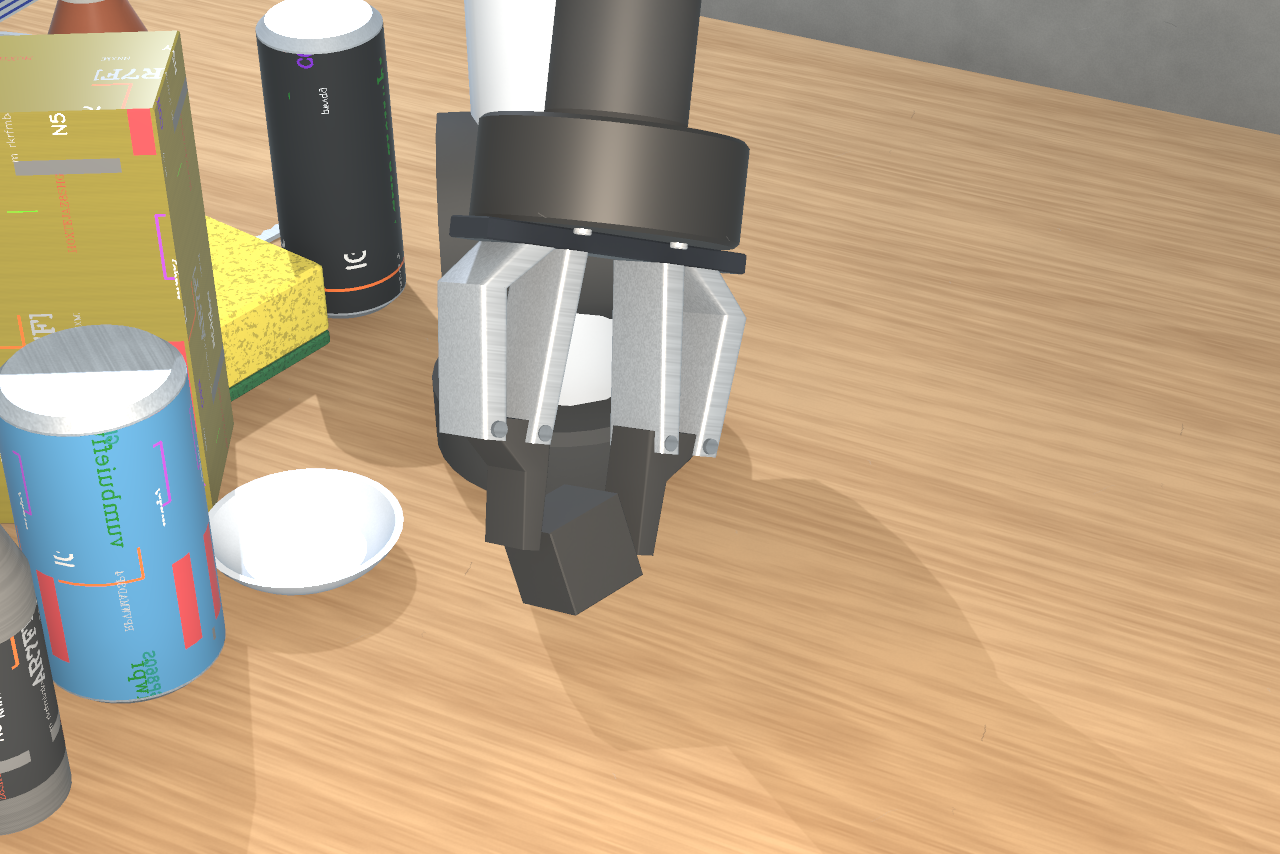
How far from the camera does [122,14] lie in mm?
1148

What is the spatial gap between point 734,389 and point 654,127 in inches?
15.67

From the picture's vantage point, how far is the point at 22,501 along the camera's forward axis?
0.864 metres

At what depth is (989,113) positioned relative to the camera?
49.91 inches

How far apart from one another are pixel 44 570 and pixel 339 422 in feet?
0.659

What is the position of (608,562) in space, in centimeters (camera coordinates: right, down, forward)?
(-0.9, 3.7, 70.6)

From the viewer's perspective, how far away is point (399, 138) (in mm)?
1262

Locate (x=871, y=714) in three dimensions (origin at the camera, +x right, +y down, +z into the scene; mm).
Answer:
(81, 100, 891)

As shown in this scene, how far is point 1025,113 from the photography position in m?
1.267

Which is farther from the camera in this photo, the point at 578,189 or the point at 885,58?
the point at 885,58

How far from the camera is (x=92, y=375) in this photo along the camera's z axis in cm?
86.0

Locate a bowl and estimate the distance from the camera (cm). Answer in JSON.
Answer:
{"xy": [304, 530], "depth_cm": 98.4}

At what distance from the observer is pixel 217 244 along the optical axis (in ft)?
3.606

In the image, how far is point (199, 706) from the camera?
2.968 ft

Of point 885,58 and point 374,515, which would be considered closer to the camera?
point 374,515

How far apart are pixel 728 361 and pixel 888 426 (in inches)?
12.60

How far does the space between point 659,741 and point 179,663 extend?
172 mm

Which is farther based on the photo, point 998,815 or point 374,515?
point 374,515
